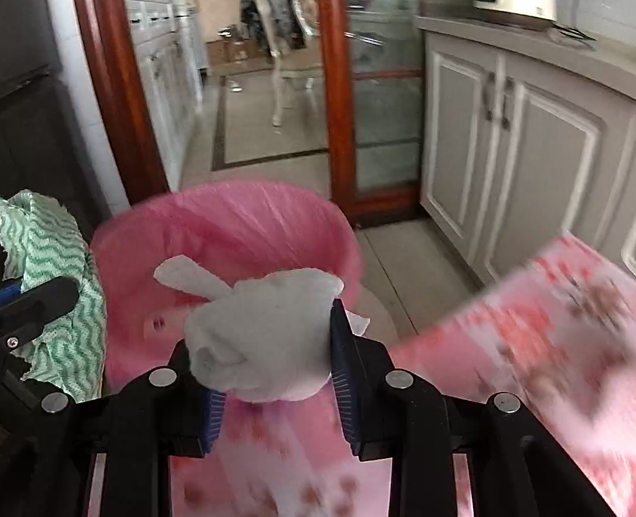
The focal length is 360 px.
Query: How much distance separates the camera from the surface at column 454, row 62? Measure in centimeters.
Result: 84.4 cm.
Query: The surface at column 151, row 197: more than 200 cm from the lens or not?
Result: No.
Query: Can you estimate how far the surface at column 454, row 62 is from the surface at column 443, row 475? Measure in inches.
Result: 41.1 in.
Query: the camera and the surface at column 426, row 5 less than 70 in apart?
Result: Yes.
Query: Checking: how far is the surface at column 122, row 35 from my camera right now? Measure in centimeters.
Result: 83.7 cm.
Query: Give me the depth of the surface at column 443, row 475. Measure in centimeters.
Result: 5.6 cm.
